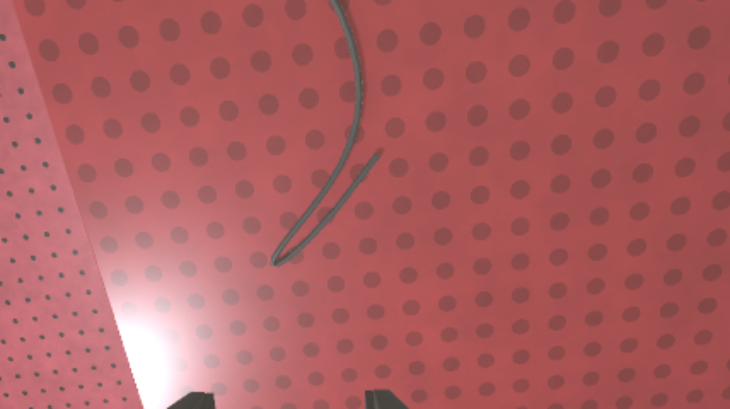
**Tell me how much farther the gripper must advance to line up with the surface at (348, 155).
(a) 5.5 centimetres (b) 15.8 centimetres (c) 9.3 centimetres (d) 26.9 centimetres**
d

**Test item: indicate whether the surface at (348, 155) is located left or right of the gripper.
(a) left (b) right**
b

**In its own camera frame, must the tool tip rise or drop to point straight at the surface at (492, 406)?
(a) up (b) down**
b

